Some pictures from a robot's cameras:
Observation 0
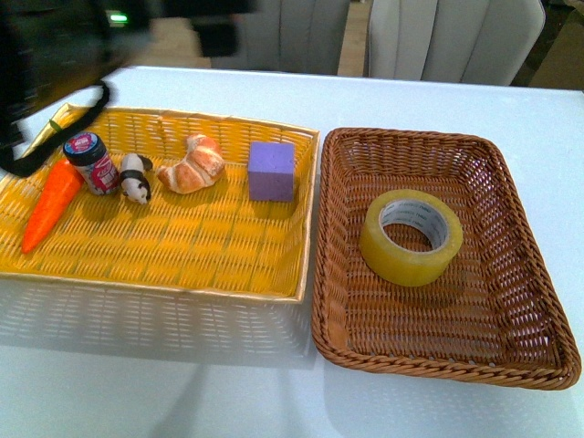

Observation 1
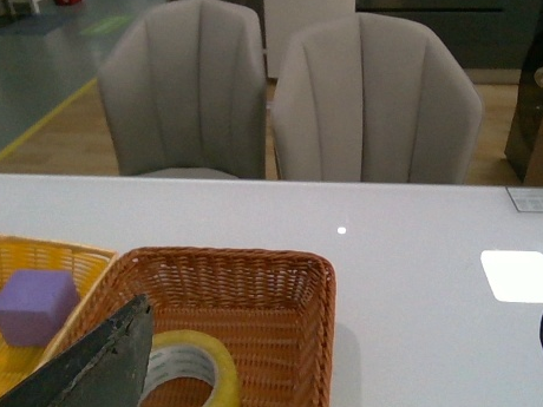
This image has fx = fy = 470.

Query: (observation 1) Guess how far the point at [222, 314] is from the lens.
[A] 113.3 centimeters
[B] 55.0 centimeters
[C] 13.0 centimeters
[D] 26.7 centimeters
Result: [B]
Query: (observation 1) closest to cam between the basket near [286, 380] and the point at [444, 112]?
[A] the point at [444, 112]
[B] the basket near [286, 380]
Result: [B]
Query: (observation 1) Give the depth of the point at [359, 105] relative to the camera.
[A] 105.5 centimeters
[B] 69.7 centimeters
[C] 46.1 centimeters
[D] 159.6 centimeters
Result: [A]
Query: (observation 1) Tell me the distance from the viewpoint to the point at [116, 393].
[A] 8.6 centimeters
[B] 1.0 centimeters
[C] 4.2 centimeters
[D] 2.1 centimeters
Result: [A]
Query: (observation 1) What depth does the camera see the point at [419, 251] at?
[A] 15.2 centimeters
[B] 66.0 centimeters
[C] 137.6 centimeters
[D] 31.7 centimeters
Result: [B]
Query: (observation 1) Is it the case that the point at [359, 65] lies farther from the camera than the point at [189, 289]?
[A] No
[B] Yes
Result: [B]
